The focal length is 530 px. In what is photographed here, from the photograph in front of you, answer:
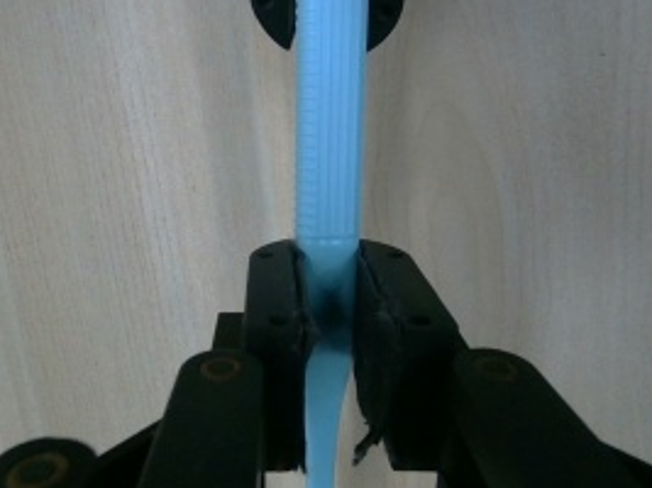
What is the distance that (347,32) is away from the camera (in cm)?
8.0

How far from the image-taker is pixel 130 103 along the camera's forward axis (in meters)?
0.14

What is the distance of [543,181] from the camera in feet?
0.49

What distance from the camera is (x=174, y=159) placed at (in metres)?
0.15

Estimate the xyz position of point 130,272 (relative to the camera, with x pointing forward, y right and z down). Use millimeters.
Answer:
(152, -58, 8)

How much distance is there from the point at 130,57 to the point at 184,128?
0.078ft

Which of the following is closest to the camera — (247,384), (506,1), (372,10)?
(247,384)

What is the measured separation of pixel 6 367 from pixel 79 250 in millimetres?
46

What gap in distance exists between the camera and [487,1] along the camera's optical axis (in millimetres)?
142

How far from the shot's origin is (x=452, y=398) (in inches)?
2.73

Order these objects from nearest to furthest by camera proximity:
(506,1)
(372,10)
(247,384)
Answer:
1. (247,384)
2. (372,10)
3. (506,1)

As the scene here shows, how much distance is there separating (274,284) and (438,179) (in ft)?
0.27

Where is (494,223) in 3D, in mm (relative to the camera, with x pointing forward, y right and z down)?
(153, 47, -6)

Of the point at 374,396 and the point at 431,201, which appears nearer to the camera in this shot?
the point at 374,396

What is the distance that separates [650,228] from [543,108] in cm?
4.6

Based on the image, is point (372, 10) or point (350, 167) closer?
point (350, 167)

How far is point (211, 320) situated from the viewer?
15.6cm

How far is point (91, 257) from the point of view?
0.495 ft

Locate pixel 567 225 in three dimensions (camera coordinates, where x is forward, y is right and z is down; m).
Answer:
(0.154, 0.067, -0.005)

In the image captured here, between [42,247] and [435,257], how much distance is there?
4.52 inches

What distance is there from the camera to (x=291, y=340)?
0.07 m

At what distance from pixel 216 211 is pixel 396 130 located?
55 millimetres

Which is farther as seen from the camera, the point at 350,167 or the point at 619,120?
the point at 619,120
